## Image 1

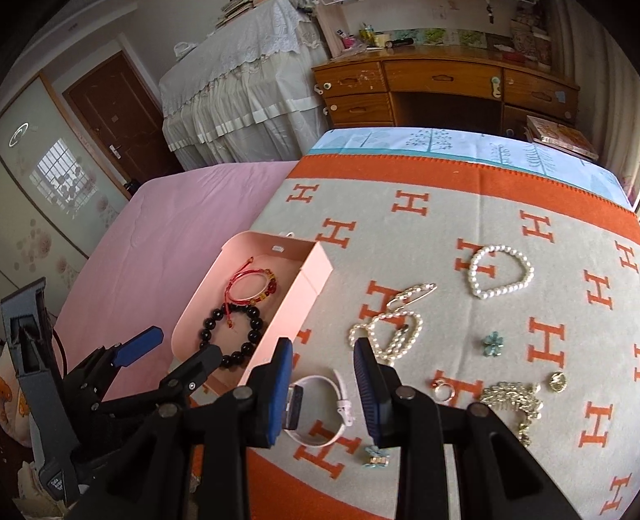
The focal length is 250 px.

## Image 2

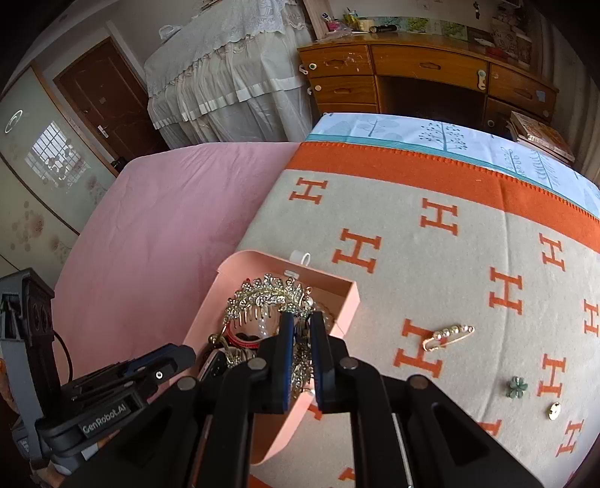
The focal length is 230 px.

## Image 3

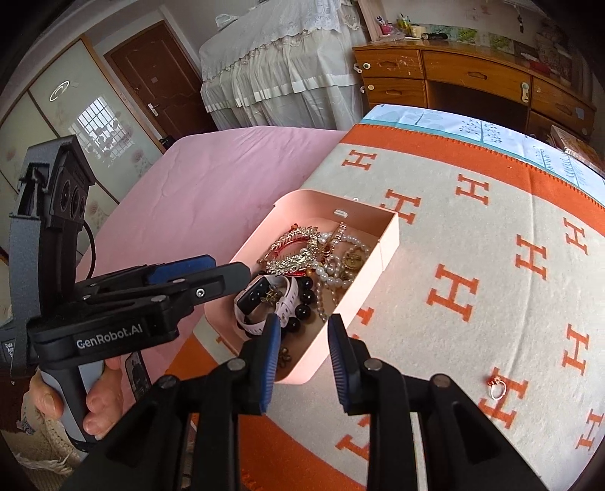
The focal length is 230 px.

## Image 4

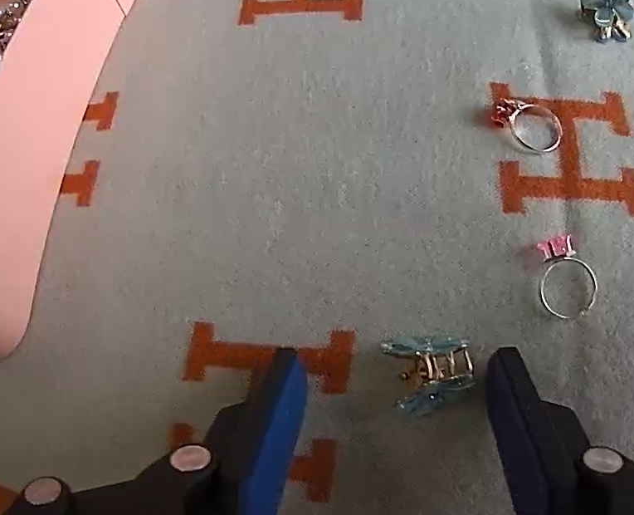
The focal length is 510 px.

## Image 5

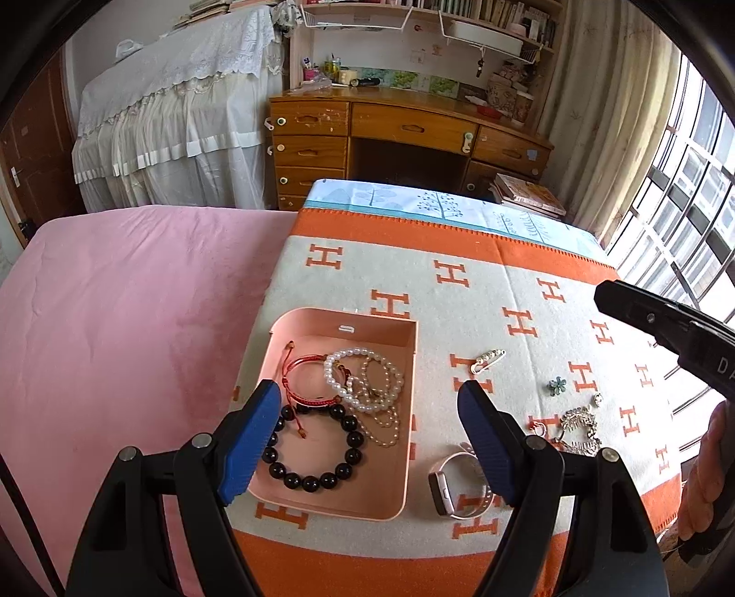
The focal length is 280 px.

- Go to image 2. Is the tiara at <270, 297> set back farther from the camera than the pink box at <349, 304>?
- No.
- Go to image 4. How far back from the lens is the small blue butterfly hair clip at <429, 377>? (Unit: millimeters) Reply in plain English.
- The estimated depth of the small blue butterfly hair clip at <429, 377> from the camera is 119 mm.
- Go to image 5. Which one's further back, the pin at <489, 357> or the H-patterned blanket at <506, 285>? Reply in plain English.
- In terms of distance to the camera, between the pin at <489, 357> and the H-patterned blanket at <506, 285> the larger belongs to the H-patterned blanket.
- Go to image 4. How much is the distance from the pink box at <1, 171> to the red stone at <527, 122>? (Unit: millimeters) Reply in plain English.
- Measured point to point, the pink box at <1, 171> and the red stone at <527, 122> are 161 mm apart.
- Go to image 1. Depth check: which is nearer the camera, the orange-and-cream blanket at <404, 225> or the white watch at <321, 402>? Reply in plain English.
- Of the orange-and-cream blanket at <404, 225> and the white watch at <321, 402>, nearest the camera position is the white watch.
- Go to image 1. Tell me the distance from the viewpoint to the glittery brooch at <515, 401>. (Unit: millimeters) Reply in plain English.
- The z-distance from the camera to the glittery brooch at <515, 401> is 139 mm.
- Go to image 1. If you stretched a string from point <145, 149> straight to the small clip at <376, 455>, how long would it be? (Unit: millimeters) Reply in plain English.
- The distance separating point <145, 149> and the small clip at <376, 455> is roughly 3431 mm.
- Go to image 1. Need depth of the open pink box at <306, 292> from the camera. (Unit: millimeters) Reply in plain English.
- The image puts the open pink box at <306, 292> at a depth of 252 mm.
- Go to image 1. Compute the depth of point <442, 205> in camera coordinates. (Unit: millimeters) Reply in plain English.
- Measured from the camera, point <442, 205> is 292 mm away.
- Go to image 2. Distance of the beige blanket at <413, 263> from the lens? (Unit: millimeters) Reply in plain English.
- The camera is separated from the beige blanket at <413, 263> by 213 mm.
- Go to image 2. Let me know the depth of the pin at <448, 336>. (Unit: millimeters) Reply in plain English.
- The distance between the camera and the pin at <448, 336> comes out to 169 mm.
